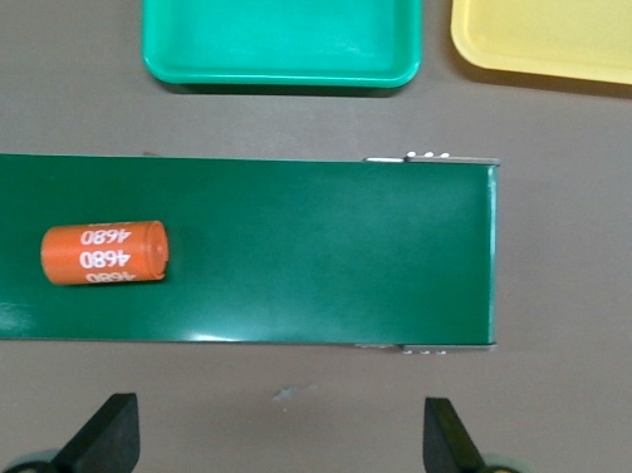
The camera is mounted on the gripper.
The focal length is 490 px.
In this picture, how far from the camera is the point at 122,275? 36.9 cm
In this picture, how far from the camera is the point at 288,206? 39.5 cm
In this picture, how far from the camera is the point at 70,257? 36.1 cm
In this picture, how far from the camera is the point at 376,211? 39.8 cm
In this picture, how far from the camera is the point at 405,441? 47.2 cm
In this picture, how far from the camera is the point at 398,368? 47.0 cm
